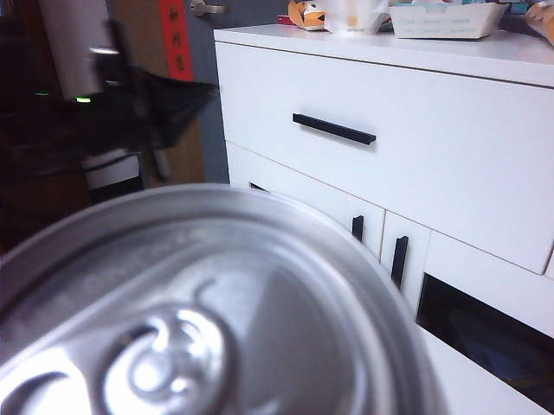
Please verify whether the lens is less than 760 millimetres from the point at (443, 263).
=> Yes.
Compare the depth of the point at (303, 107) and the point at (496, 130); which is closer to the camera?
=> The point at (496, 130).
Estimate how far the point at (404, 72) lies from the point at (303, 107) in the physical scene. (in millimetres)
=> 187 millimetres.
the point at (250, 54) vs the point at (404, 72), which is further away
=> The point at (250, 54).
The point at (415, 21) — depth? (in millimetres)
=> 515 millimetres.
